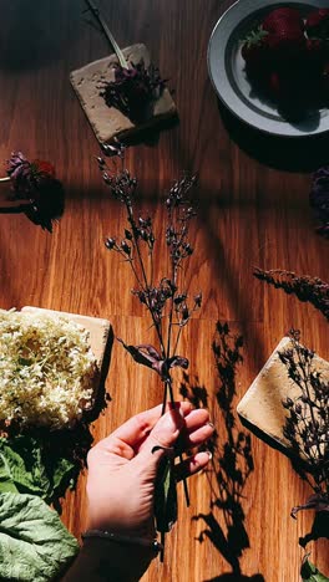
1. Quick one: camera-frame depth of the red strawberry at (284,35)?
About 846 mm
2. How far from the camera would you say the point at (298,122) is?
About 866 mm
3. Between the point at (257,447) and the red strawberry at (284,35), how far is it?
About 353 mm
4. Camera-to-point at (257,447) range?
About 845 mm
